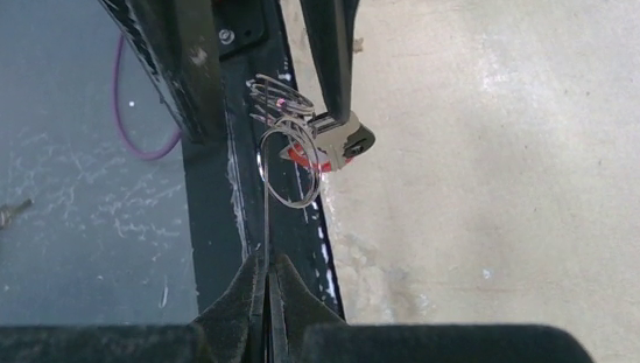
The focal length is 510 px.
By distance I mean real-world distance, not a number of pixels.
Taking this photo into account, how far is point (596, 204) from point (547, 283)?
5.4 centimetres

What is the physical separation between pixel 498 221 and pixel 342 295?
0.374 ft

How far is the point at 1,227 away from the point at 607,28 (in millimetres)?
556

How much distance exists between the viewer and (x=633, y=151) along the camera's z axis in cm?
30.7

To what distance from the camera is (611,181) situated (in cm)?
30.9

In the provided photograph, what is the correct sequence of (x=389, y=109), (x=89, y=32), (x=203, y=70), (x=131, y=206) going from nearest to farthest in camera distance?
1. (x=203, y=70)
2. (x=389, y=109)
3. (x=131, y=206)
4. (x=89, y=32)

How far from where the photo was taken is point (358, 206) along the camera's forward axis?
36.5 cm

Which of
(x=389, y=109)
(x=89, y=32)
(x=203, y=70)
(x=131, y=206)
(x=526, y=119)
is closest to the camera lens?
(x=203, y=70)

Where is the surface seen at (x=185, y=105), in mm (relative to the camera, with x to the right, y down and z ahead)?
(-35, -20, 129)

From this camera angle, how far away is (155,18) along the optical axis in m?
0.116

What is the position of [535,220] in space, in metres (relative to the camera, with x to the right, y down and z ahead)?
(0.130, 0.023, 0.320)

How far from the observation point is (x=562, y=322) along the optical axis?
0.304m

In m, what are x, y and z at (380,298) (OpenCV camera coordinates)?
(0.039, 0.077, 0.346)

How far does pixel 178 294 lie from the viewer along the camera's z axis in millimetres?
399

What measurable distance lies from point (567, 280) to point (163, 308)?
0.942 ft

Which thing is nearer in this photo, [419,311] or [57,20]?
[419,311]

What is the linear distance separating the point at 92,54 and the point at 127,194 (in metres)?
0.167

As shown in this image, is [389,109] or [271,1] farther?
[271,1]

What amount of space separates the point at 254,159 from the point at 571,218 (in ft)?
0.730

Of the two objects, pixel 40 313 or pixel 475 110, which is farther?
pixel 40 313

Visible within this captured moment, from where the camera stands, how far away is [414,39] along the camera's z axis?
0.375 metres

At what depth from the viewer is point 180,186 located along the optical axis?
16.57 inches

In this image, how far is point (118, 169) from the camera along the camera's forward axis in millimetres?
452
